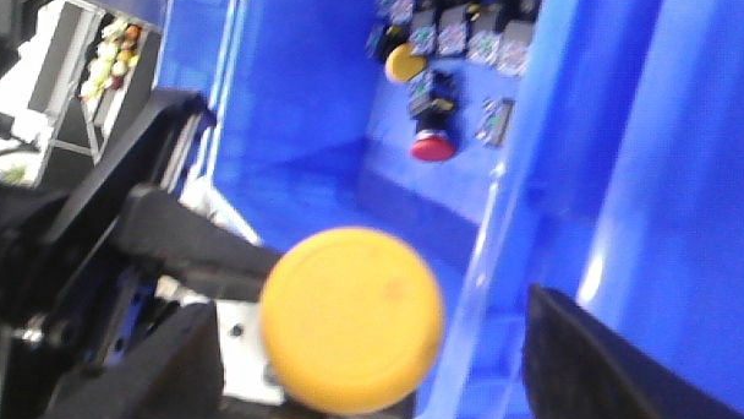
### Robot, how far forward along the approach axis is the red button near column 435, row 148 from your fingertips?
around 39 centimetres

### Say whether the arm needs to shift left or right to align with the red button near column 435, row 148.
right

